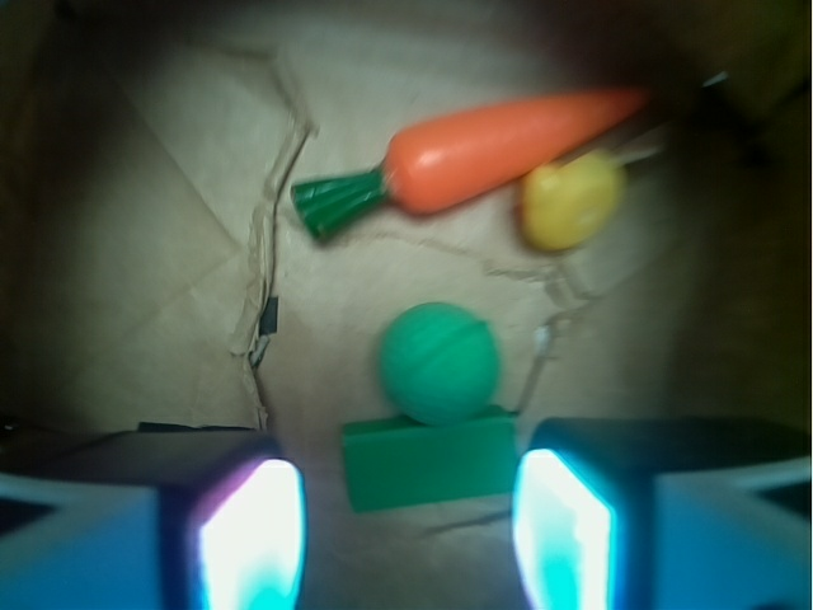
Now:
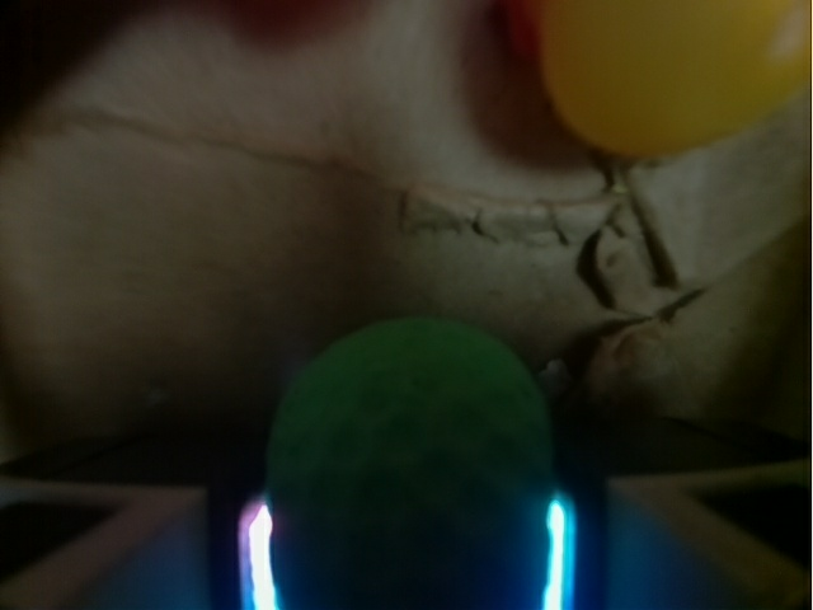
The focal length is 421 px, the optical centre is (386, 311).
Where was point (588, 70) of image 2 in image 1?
[538, 228]
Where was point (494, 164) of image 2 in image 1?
[514, 253]
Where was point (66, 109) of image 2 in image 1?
[381, 231]
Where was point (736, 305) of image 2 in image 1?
[615, 307]
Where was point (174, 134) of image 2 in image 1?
[414, 241]
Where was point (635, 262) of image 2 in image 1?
[568, 287]
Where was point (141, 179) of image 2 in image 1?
[401, 254]
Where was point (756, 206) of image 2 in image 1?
[614, 267]
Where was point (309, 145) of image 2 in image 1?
[455, 246]
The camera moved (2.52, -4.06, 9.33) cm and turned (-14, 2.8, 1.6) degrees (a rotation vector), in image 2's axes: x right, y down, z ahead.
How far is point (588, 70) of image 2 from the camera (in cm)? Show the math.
In image 1: (538, 228)
Lens distortion: too large to triangulate
Depth by eye ≈ 3.3 cm
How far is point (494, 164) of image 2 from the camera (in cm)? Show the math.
In image 1: (514, 253)
Lens distortion: small
Corrected for the turn = (514, 253) rotated by (14, -2.8, -1.6) degrees = (496, 140)
Disparity in y = 140 − 164 = -24 px
Pixels from centre = 140 − 311 = -171 px
Depth = (focal length × move down − pixels from centre × move ahead) ÷ disparity = (421 × (-4.06) − (-171) × 9.33) ÷ (-24) = (-1709.26 − (-1595.43)) ÷ (-24) = -113.83 ÷ (-24) = 4.7 cm
